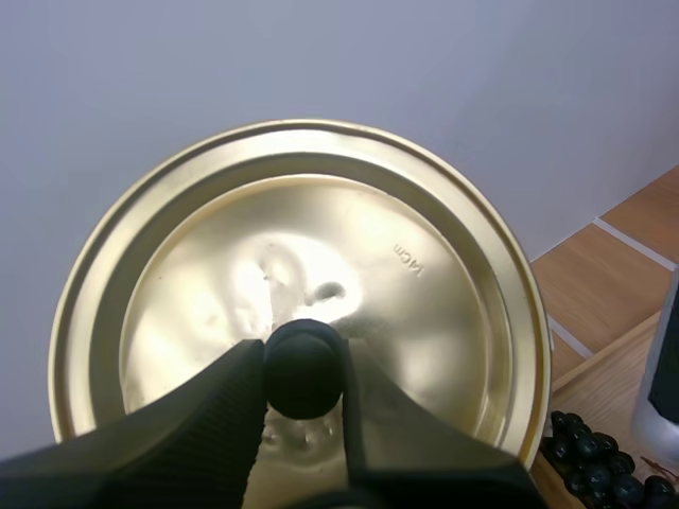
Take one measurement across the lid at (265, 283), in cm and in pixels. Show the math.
True size ≈ 15.5 cm
Opposite edges: (71, 272), (539, 299)
Size in pixels = √((539 − 71)² + (299 − 272)²) = 469 px
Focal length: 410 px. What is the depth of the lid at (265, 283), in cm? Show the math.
Depth = focal length × true size ÷ size in pixels = 410 × 15.5 ÷ 469 = 13.6 cm
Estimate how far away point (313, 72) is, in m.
0.280
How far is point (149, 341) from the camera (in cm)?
14.4
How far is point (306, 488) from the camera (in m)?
0.134
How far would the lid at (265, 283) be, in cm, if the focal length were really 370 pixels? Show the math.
Depth = focal length × true size ÷ size in pixels = 370 × 15.5 ÷ 469 = 12.2 cm
